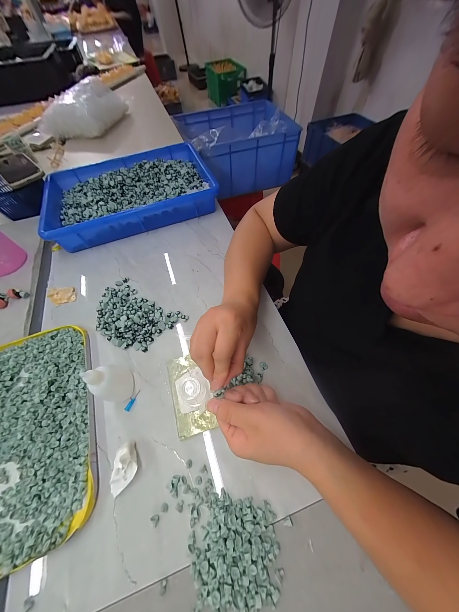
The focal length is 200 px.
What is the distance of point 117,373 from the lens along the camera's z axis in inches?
10.73

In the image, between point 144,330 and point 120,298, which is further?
point 120,298

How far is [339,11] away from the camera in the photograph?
140.4cm

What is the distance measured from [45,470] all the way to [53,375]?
11.4cm

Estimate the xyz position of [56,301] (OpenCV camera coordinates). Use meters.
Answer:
(-0.323, -0.008, 0.372)

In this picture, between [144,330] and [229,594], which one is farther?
[144,330]

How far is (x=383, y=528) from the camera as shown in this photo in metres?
0.160

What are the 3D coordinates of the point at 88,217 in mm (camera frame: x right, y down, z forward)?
(-306, -192, 435)

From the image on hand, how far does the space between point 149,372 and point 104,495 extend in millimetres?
144

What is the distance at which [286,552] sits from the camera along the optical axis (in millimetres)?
208

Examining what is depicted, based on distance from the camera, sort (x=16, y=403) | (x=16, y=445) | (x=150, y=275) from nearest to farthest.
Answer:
1. (x=16, y=445)
2. (x=16, y=403)
3. (x=150, y=275)

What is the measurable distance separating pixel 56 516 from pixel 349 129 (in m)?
2.317

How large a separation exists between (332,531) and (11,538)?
34.7 cm

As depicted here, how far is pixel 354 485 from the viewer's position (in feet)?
0.556

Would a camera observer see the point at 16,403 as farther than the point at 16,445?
Yes

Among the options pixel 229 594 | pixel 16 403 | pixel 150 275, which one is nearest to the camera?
pixel 229 594

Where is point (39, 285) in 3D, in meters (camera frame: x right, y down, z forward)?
(-0.377, -0.040, 0.397)

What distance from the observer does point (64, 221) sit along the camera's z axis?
45.1 centimetres

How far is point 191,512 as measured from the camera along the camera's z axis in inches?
8.81

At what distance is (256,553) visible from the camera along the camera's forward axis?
20.3 cm

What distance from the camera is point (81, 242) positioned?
42.1cm

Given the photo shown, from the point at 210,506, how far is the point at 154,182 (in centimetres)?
64.7

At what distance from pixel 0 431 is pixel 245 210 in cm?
115.4
